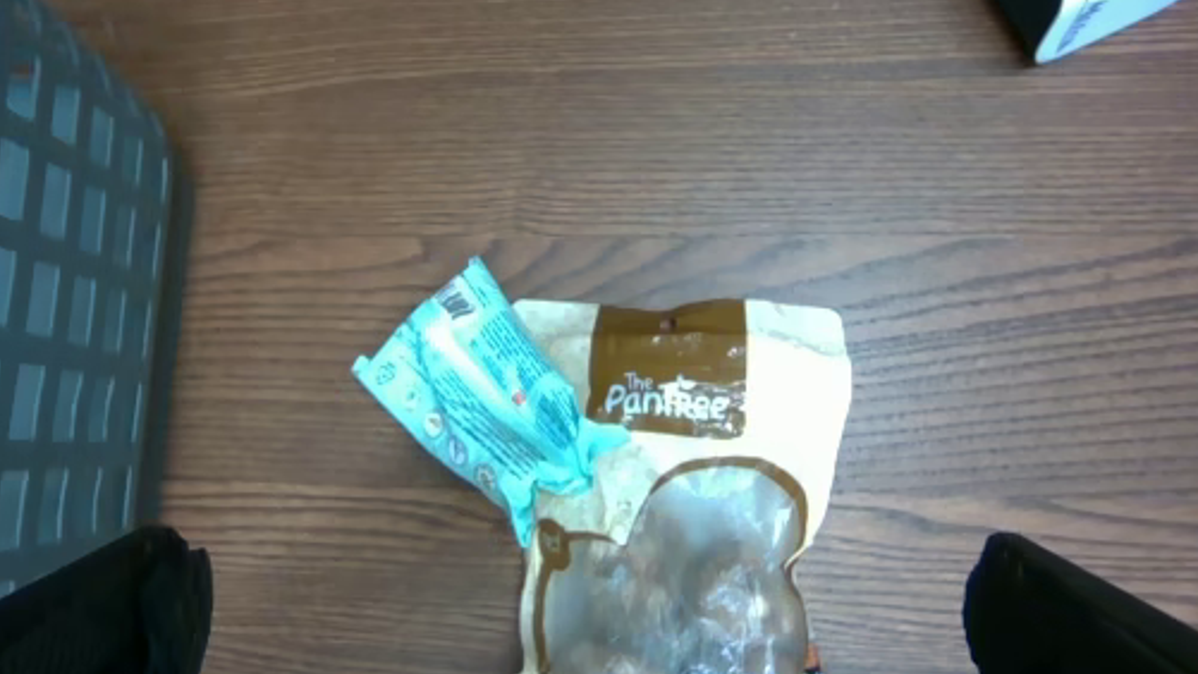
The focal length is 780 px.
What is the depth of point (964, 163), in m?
0.371
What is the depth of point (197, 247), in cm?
40.0
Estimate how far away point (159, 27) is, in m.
0.427
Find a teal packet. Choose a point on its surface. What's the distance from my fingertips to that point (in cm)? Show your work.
Where the fingertips would meet: at (558, 575), depth ≈ 9.5 cm
Teal packet: at (460, 378), depth ≈ 33.4 cm
Forward = object depth - fingertip depth = 33.4 - 9.5 = 23.9 cm
Right of the fingertips ≈ -4.5 cm
Down from the fingertips ≈ 0.0 cm
Distance = √(forward² + right² + down²) = √(23.9² + (-4.5)² + 0.0²) = 24.3 cm
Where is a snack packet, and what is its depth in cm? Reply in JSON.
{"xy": [663, 605], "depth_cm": 31.6}
